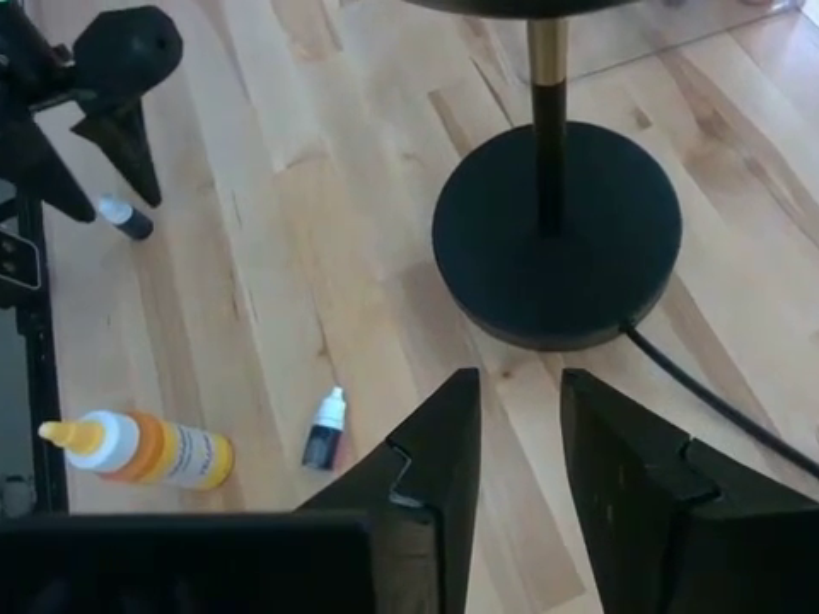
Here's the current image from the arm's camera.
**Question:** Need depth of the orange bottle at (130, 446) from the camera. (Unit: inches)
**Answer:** approx. 10.3 in

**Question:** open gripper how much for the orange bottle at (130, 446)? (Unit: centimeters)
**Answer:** approx. 3.3 cm

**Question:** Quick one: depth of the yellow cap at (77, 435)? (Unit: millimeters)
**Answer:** approx. 245 mm

